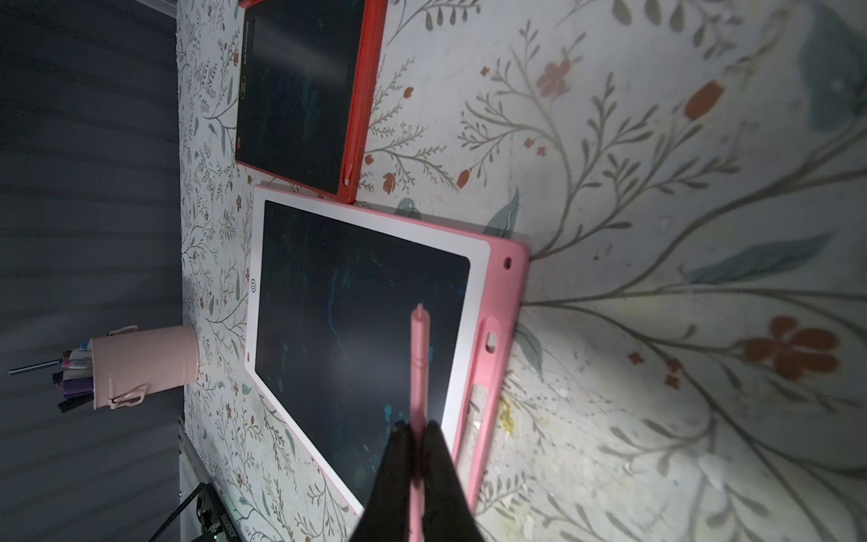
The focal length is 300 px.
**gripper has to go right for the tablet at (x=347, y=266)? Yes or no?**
No

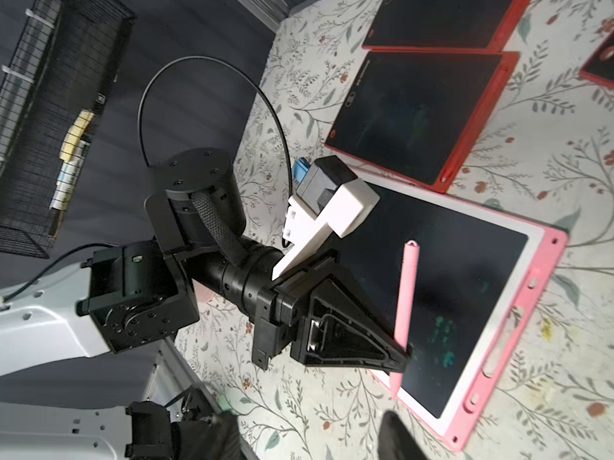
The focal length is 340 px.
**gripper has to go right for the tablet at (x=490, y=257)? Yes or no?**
Yes

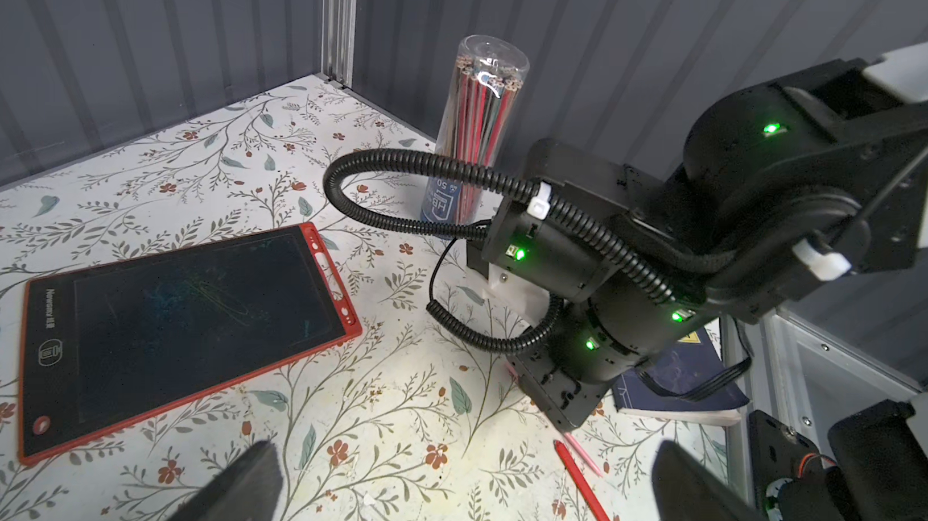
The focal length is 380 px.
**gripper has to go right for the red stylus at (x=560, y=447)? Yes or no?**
Yes

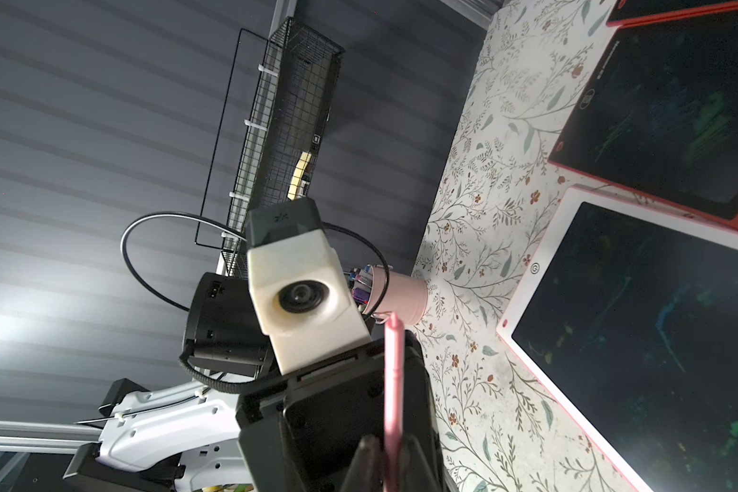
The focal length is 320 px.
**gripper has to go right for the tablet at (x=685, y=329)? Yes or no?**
Yes

